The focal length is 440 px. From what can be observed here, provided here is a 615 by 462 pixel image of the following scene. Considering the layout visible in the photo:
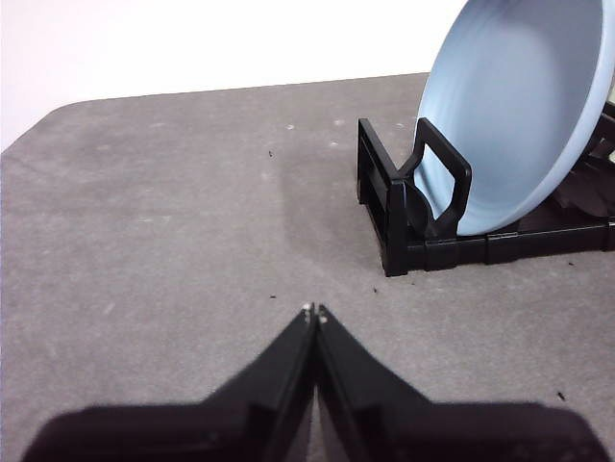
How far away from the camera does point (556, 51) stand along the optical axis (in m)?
0.287

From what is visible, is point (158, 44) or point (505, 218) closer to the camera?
point (505, 218)

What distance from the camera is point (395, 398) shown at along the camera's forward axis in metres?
0.079

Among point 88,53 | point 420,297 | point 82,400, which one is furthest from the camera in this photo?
point 88,53

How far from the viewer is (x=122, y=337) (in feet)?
0.938

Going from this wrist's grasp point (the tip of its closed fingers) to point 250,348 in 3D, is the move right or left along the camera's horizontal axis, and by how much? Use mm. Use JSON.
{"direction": "left", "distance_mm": 41}

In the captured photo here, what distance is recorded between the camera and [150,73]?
72.0cm

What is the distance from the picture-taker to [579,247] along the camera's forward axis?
32.7 centimetres

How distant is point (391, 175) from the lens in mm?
288

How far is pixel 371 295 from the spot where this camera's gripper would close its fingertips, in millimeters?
187

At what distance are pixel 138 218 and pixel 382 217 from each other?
23.0 cm

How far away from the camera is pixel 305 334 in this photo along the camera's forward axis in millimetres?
108

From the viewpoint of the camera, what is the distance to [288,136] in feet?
1.820

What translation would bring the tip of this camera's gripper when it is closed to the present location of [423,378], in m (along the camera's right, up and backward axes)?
(0.060, -0.053, -0.123)

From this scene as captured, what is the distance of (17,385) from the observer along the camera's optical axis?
10.16 inches

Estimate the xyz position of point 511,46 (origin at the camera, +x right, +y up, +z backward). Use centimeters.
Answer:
(15.0, 14.1, -33.4)

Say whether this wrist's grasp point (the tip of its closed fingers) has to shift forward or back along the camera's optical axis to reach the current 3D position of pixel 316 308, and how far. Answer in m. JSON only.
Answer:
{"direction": "forward", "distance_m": 0.172}

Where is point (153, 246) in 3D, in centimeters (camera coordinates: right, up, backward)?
(-13.6, -1.3, -36.9)

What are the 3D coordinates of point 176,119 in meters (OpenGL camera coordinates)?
(-0.198, 0.160, -0.625)

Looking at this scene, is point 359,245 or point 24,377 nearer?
point 24,377

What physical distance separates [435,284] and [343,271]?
67mm

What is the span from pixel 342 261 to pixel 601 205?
0.206 metres

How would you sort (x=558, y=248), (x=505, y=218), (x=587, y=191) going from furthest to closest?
1. (x=587, y=191)
2. (x=558, y=248)
3. (x=505, y=218)

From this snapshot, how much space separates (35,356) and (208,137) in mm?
356

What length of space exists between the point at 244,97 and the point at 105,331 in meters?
0.490

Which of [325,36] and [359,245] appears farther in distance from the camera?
[325,36]

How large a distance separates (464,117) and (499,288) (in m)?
0.155
